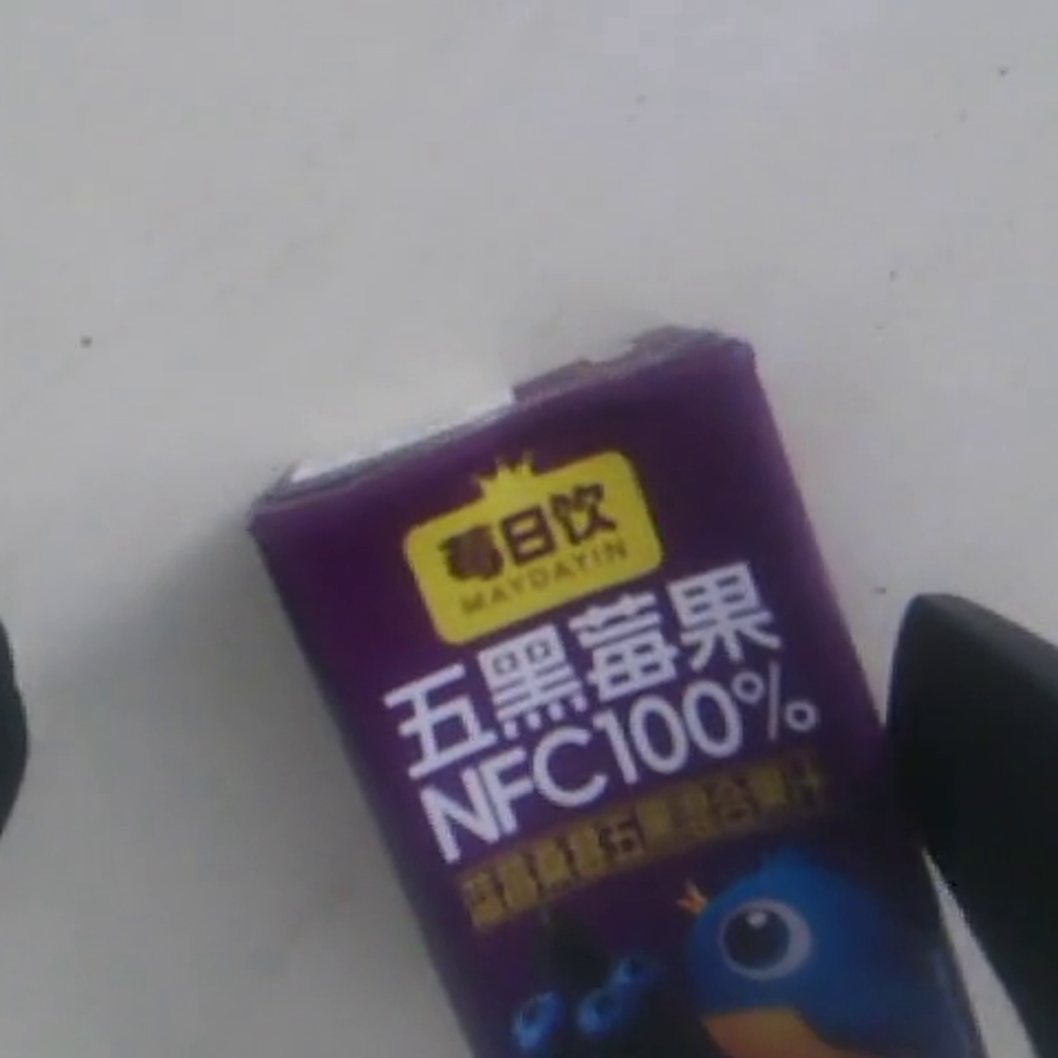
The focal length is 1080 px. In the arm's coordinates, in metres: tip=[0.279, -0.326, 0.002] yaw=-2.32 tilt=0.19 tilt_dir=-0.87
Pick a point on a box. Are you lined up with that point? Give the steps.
Box: pixel (607, 730)
Going straight down, the gripper lands at: (473, 769)
Offset right in the picture ≈ 0.012 m
Offset up in the picture ≈ 0.011 m
Picture right, in the arm's axes = (cos(yaw), sin(yaw)) = (cos(-2.32), sin(-2.32)) = (-0.681, -0.732)
Picture up, in the arm's axes = (-sin(yaw), cos(yaw)) = (0.732, -0.681)
Move = offset right · picture right + offset up · picture up = 0.012 · (-0.681, -0.732) + 0.011 · (0.732, -0.681) = (0.000, -0.016) m
Goal = tip + move = (0.279, -0.326) + (0.000, -0.016) = (0.279, -0.342) m
Length of the move = √(0.000² + (-0.016)²) = 0.016 m
Lined up (within 0.02 m)? 0.016 < 0.02, so yes
